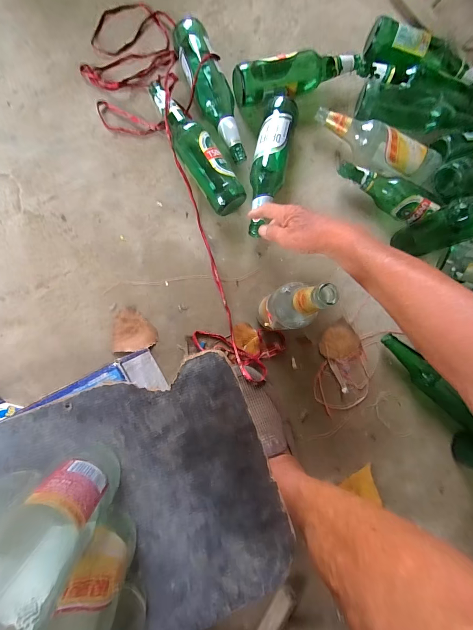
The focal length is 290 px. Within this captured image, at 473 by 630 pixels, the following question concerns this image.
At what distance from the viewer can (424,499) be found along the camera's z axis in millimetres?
596

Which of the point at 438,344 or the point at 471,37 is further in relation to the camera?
the point at 471,37

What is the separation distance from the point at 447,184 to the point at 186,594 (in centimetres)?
78.4

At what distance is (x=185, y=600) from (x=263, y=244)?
543 mm

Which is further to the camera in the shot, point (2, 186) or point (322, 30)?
point (322, 30)

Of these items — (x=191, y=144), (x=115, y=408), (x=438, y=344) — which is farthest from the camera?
(x=191, y=144)

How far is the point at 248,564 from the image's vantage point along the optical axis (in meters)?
0.33

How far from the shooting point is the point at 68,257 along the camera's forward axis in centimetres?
53.7

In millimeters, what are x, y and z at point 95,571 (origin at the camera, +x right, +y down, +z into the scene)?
(-113, 206, 231)

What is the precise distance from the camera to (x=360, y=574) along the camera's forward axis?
0.24 metres

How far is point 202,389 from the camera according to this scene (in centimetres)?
32.8

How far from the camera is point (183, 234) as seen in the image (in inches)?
22.26

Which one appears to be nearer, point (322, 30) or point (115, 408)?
point (115, 408)

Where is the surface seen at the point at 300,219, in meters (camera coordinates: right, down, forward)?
(0.093, -0.139, 0.421)

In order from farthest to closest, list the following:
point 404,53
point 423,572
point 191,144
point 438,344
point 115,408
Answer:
point 404,53 > point 191,144 > point 115,408 > point 438,344 > point 423,572

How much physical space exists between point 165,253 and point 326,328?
354 millimetres

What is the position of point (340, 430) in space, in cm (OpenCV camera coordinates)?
(21.0, 23.4, 58.2)

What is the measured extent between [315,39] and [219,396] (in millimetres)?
790

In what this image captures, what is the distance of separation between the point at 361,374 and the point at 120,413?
47.8cm

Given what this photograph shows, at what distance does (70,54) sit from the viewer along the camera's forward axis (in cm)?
57.5

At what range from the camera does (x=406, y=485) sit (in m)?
0.59

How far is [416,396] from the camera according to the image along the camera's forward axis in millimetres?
608

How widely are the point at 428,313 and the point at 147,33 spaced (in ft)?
2.44
